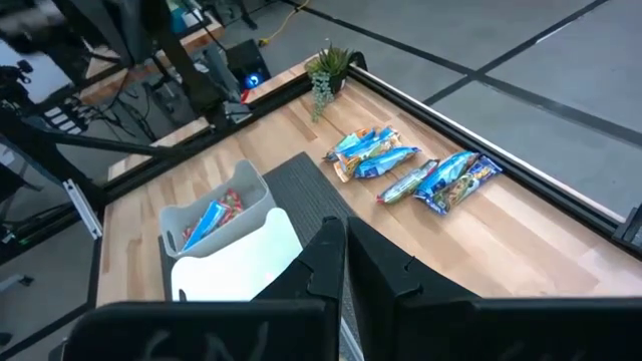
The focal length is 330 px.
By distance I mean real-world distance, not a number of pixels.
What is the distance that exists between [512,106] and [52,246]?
3.15 m

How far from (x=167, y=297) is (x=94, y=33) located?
448 millimetres

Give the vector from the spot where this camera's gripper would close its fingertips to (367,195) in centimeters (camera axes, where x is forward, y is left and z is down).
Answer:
(47.3, -7.6, 1.1)

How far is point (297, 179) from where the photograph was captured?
0.67 meters

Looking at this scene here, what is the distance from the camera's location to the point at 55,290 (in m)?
1.98

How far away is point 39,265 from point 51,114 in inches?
48.46

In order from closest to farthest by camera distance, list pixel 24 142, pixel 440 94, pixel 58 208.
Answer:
pixel 24 142 → pixel 58 208 → pixel 440 94

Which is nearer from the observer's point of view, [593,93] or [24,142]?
[24,142]

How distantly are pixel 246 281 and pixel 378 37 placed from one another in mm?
2834

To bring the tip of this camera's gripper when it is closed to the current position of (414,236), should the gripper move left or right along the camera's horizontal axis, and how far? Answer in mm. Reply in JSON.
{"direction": "right", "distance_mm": 135}

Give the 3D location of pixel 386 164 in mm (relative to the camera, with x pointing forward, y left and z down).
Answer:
(595, -123, -25)

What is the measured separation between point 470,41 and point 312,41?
5.035ft

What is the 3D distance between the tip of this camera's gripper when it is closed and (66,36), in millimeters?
314

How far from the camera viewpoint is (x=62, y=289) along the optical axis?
1.96 metres

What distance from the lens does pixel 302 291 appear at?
0.06 m

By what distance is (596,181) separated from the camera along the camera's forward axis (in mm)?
1348

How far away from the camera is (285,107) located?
2.896 feet

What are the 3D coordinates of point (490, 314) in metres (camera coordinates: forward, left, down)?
(0.036, -0.019, 0.015)

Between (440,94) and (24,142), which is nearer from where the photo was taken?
(24,142)

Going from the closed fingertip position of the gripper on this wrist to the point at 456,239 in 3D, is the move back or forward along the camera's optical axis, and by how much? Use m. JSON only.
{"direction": "forward", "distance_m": 0.363}

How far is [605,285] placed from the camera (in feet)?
1.23

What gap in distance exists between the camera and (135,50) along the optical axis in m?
0.24

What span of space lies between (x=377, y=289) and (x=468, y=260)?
1.411 feet

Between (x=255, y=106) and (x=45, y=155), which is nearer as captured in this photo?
(x=45, y=155)

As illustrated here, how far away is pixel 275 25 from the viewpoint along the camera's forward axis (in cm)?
398.3

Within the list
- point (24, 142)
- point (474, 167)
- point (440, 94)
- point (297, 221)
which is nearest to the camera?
point (474, 167)

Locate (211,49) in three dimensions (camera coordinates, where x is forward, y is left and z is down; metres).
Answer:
(1.949, 0.644, -0.770)
